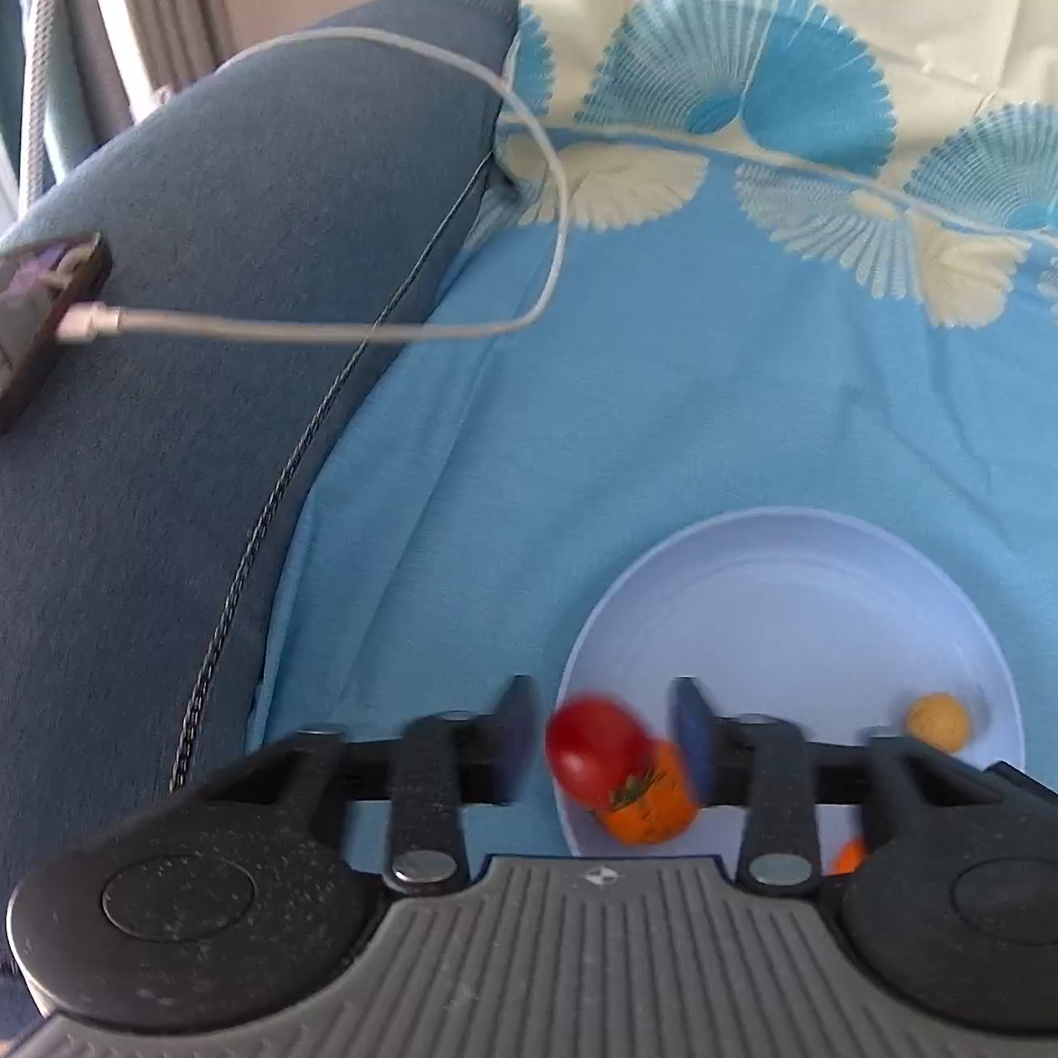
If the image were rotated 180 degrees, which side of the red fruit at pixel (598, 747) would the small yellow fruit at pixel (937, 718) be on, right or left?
Left

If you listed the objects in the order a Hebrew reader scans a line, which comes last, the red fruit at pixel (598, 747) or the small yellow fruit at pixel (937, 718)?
The red fruit

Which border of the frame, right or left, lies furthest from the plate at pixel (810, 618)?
Left

